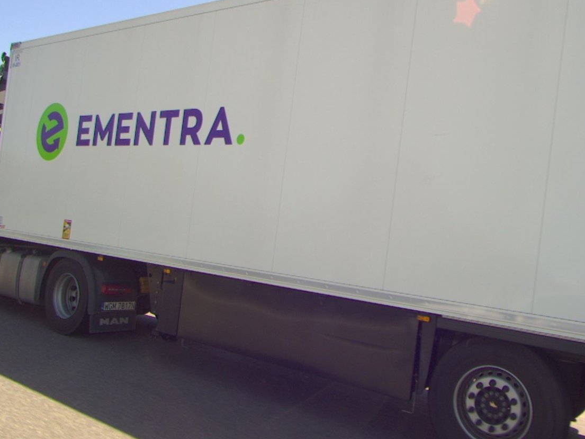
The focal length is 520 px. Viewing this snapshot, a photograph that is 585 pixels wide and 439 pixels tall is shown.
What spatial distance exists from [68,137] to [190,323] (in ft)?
9.61

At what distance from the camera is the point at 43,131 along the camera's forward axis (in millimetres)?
7751

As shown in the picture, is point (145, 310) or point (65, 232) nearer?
point (145, 310)

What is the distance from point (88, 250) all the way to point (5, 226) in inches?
88.0

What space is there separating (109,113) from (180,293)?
2370 mm

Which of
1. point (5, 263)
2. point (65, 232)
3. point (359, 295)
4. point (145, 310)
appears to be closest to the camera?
point (359, 295)

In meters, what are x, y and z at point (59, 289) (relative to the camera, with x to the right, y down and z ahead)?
(-3.12, 0.93, 7.25)

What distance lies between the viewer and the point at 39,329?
7.33m

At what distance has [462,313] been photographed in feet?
12.7

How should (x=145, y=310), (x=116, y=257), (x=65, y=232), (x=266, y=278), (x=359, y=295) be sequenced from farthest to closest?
(x=65, y=232), (x=116, y=257), (x=145, y=310), (x=266, y=278), (x=359, y=295)

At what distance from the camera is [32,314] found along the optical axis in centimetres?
842

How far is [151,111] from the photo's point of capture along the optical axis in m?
6.40

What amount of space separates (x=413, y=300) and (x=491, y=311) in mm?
624

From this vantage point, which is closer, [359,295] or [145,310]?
[359,295]

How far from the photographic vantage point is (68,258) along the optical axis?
26.7ft

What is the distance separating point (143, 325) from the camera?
617 cm

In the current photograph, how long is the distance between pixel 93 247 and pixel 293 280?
313 cm

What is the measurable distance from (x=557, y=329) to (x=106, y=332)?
5.19 meters

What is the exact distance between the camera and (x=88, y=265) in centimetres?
731

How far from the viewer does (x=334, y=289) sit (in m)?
4.56

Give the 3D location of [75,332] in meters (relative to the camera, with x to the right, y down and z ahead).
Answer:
(-3.01, 1.53, 7.47)

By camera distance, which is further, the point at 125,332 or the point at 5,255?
the point at 5,255

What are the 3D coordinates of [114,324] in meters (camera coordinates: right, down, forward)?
(-2.23, 1.29, 6.73)
